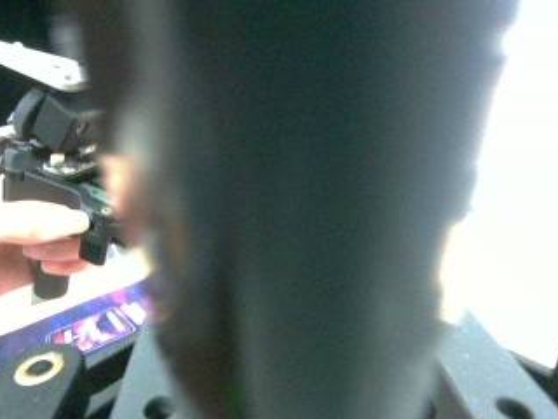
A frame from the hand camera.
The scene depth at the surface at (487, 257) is 16.8 in.
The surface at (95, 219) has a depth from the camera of 7.7 in.
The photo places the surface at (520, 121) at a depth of 56.7 in.
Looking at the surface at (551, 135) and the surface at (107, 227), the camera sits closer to the surface at (107, 227).
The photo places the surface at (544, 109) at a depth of 53.6 in.
